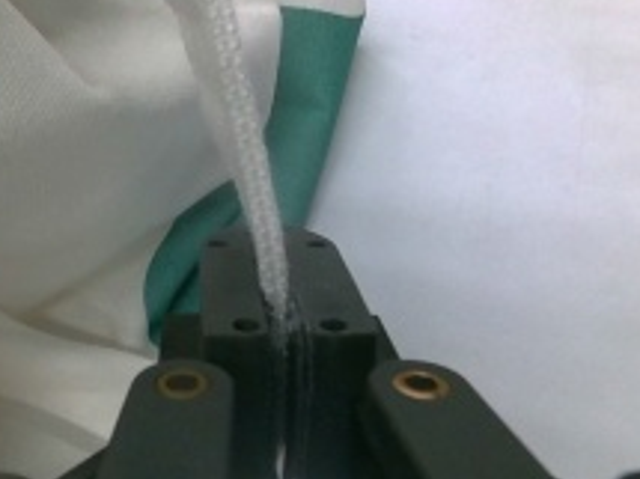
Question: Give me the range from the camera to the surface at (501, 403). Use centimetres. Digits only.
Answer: 15.5

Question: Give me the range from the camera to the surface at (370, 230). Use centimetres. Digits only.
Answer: 19.2

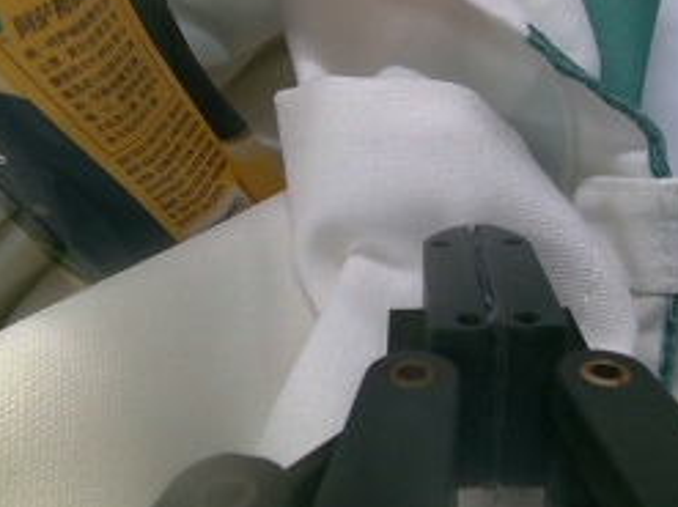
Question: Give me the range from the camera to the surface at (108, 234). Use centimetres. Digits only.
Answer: 12.9

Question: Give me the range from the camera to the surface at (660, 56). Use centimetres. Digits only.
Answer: 18.2

